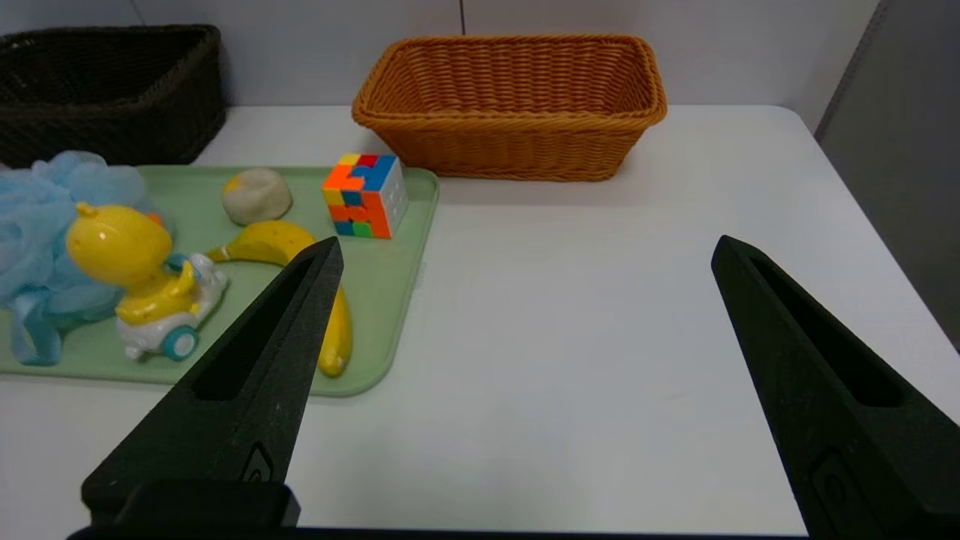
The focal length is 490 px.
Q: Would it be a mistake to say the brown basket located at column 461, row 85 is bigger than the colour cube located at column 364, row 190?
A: no
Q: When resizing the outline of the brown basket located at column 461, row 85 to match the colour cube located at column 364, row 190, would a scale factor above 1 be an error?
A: yes
